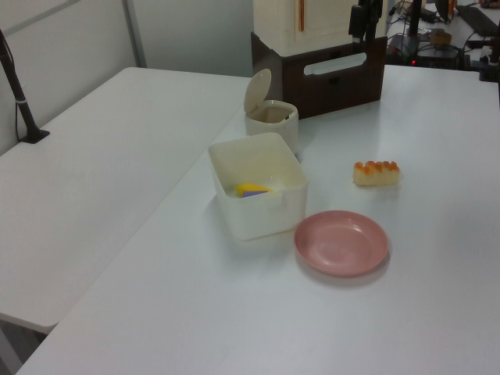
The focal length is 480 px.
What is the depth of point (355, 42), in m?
1.046
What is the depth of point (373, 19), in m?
1.103
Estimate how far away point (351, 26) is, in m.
1.014
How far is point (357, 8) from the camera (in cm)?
99.5
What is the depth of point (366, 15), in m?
1.025
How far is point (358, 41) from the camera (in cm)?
104.1
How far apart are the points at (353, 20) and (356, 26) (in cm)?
3.7
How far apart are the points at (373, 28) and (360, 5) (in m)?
0.109
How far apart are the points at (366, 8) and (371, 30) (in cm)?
11.1
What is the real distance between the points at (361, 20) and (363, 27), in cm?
3.2
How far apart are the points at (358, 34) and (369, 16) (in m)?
0.053
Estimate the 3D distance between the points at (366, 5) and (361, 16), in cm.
3.5
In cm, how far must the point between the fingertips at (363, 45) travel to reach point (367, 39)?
4.3
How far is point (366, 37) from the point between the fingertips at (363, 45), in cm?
4.4
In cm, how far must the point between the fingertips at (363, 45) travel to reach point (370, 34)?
4.4
